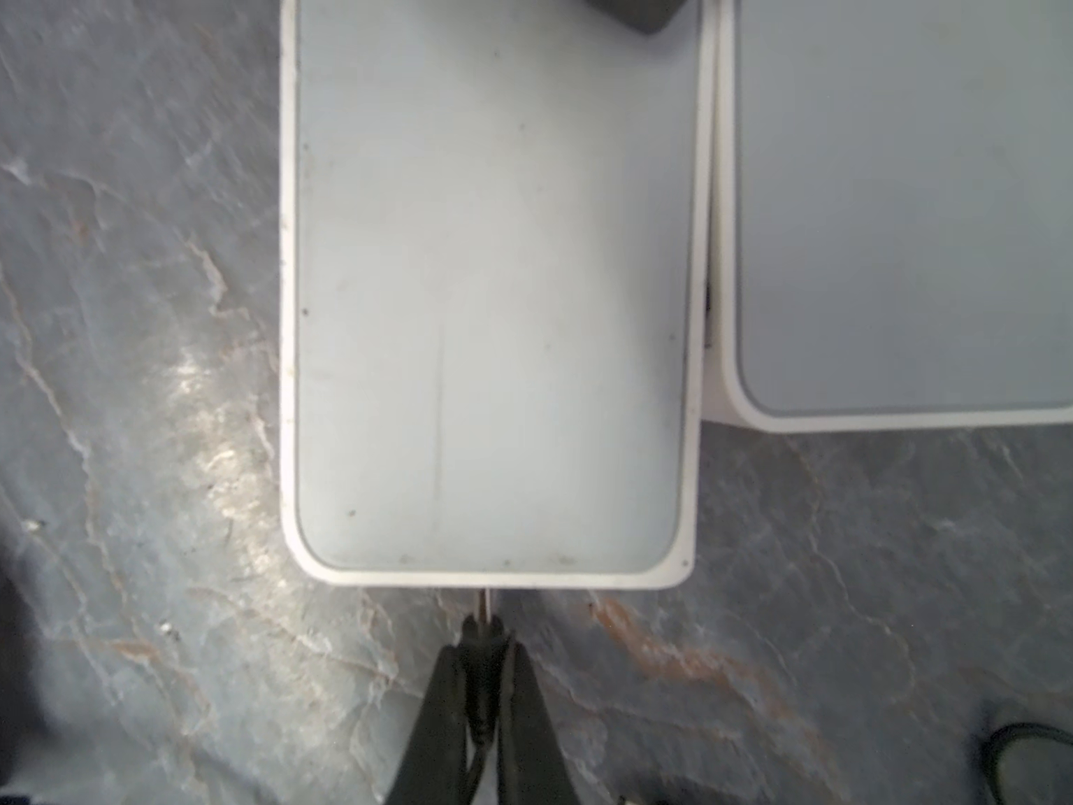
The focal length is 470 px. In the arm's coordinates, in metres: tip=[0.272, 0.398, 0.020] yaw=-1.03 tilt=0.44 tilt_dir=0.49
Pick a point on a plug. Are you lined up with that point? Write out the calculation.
Plug: pixel (484, 607)
Spot straight below the gripper: (469, 650)
Error right in the picture ≈ 0.003 m
Error up in the picture ≈ 0.010 m
Picture right, in the arm's axes = (cos(yaw), sin(yaw)) = (cos(-1.03), sin(-1.03)) = (0.515, -0.857)
Picture up, in the arm's axes = (-sin(yaw), cos(yaw)) = (0.857, 0.515)
Move = error right × picture right + error up × picture up = 0.003 × (0.515, -0.857) + 0.010 × (0.857, 0.515) = (0.010, 0.003) m
Target = tip + move = (0.272, 0.398) + (0.010, 0.003) = (0.282, 0.401) m
Distance to move = √(0.010² + 0.003²) = 0.010 m
Lined up (within 0.02 m)? 0.010 < 0.02, so yes
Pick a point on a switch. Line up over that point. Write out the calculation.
Switch: pixel (488, 291)
Spot straight below the gripper: (469, 650)
Error right in the picture ≈ 0.003 m
Error up in the picture ≈ 0.068 m
Picture right, in the arm's axes = (cos(yaw), sin(yaw)) = (cos(-1.03), sin(-1.03)) = (0.515, -0.857)
Picture up, in the arm's axes = (-sin(yaw), cos(yaw)) = (0.857, 0.515)
Move = error right × picture right + error up × picture up = 0.003 × (0.515, -0.857) + 0.068 × (0.857, 0.515) = (0.060, 0.032) m
Target = tip + move = (0.272, 0.398) + (0.060, 0.032) = (0.332, 0.430) m
Distance to move = √(0.060² + 0.032²) = 0.068 m
Lined up already (within 0.02 m)? 0.068 ≥ 0.02, so no
